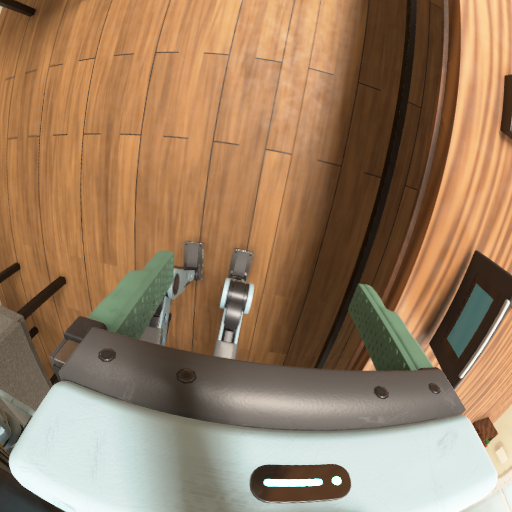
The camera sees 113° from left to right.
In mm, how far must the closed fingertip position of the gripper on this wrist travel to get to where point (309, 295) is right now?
1159

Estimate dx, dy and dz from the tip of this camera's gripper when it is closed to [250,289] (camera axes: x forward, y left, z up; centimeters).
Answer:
(59.0, 2.2, -8.0)

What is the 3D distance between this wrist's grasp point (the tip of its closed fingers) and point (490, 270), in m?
0.411

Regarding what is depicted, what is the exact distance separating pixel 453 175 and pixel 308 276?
93.4 cm

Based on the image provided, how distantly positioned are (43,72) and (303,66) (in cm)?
134.1

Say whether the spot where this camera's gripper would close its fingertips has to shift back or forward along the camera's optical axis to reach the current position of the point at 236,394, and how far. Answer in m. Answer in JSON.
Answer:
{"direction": "back", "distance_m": 0.099}

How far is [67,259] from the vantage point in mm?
1218

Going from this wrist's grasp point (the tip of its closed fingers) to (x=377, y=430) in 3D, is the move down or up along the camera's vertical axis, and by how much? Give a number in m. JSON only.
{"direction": "down", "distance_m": 0.024}

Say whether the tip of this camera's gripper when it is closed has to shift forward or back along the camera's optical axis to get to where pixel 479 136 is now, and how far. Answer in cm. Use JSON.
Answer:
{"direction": "forward", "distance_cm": 13.8}

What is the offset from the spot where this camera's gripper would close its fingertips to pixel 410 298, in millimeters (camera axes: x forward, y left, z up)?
(259, -275, -61)

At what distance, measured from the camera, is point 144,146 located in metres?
0.994

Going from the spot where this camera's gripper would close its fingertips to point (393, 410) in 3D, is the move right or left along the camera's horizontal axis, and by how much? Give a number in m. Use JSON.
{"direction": "right", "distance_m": 0.029}

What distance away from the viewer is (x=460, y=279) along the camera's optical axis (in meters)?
0.395

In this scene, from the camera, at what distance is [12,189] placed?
1.046 m

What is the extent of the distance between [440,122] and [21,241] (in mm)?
2008

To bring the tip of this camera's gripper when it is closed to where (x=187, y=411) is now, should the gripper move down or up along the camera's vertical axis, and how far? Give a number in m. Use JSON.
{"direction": "down", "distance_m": 0.016}

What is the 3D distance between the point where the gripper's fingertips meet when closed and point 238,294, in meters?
0.587

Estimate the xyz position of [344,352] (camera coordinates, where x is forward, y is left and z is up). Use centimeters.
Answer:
(142.4, -53.1, -57.9)

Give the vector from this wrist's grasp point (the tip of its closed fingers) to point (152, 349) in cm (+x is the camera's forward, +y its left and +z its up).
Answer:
(-9.2, 3.3, -0.8)

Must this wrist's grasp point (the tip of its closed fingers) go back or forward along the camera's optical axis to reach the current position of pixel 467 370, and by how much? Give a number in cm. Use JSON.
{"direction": "forward", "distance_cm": 14.5}
